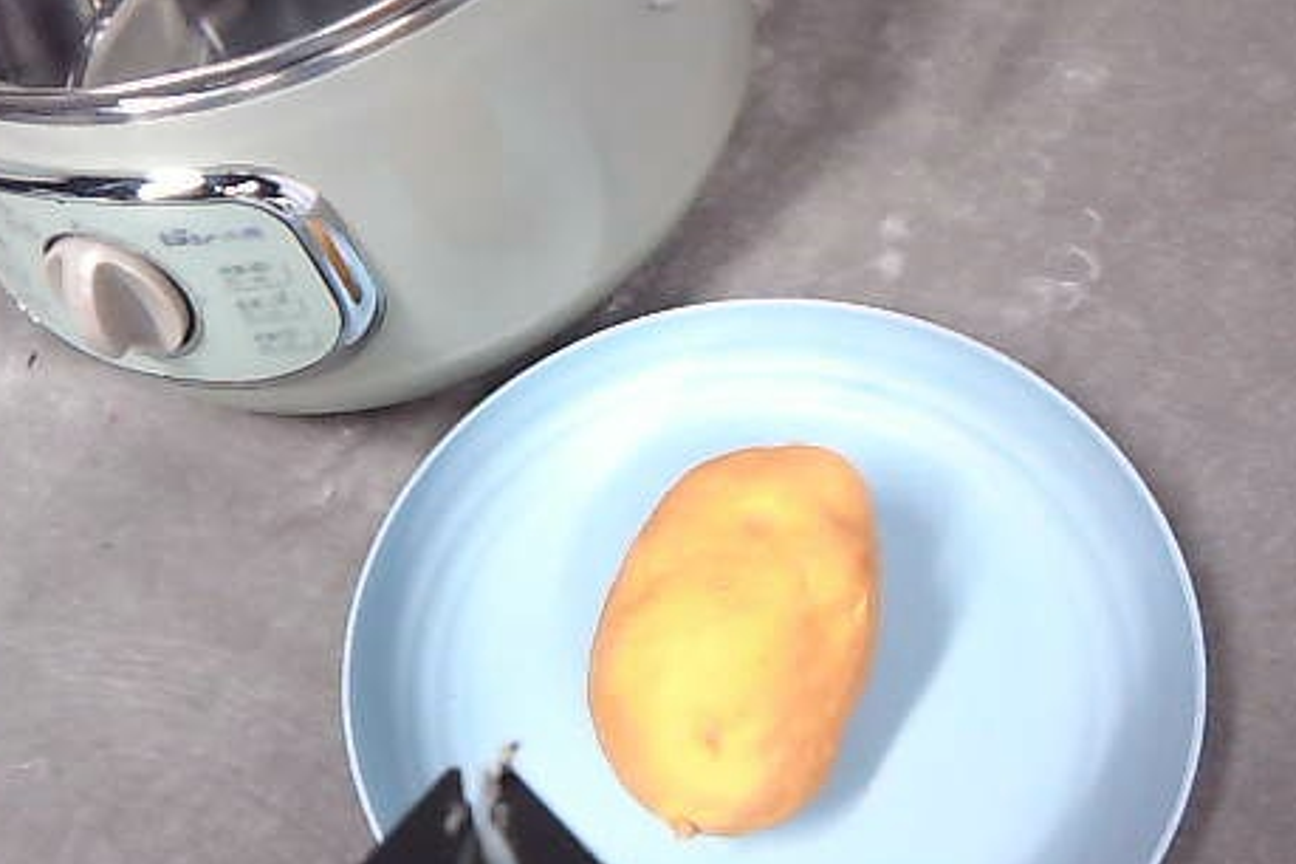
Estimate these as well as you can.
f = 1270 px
the orange-brown potato how wide
Report lengths in inches. Number only. 2.4
Compute the real length of the orange-brown potato. Report lengths in inches. Number only. 3.5
How much distance lies between the sage-green steamer seen at (x=487, y=196) and the light-blue plate seen at (x=1051, y=814), point to point? Report lengths in inches. Number only. 7.7
